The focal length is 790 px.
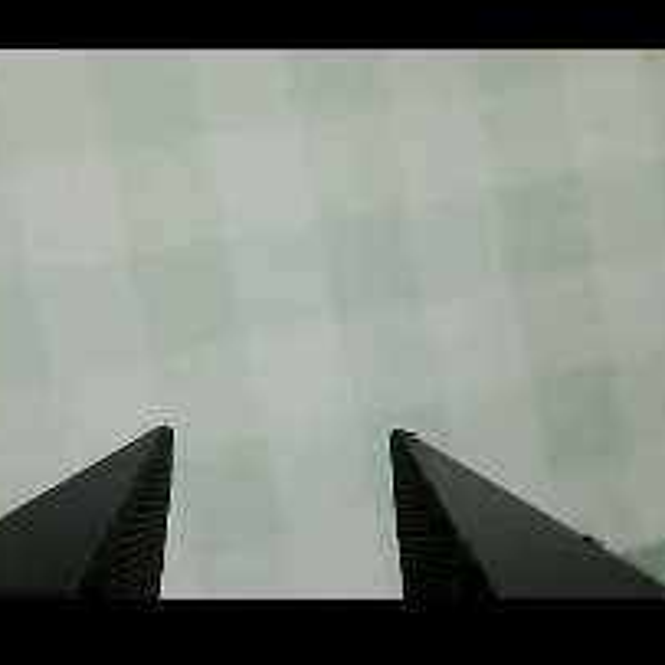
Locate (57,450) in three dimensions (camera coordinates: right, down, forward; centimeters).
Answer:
(-10.6, 4.6, 30.0)

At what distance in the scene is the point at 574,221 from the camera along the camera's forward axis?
342 mm

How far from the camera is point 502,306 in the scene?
33.6 cm

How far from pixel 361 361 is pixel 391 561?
0.274 ft

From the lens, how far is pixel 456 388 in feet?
1.09

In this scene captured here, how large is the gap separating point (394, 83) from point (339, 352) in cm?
11.3

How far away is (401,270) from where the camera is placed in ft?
1.07

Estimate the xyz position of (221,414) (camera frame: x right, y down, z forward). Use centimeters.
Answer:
(-4.4, 3.3, 31.3)

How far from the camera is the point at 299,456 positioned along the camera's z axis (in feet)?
1.05

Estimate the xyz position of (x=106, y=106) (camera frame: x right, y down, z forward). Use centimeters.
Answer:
(-8.8, -8.8, 30.3)

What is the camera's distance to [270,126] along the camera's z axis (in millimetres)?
316

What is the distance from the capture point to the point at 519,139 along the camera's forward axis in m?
0.34

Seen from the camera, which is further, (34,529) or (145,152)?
(145,152)

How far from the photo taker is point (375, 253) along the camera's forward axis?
12.79 inches

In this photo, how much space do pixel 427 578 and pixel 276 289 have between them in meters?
0.23

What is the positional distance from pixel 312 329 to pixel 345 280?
0.080 ft

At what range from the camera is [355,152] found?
0.32m

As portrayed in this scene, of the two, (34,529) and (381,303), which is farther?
(381,303)

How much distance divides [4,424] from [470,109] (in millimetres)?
226

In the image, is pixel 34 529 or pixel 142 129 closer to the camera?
pixel 34 529

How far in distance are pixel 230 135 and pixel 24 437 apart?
143 mm
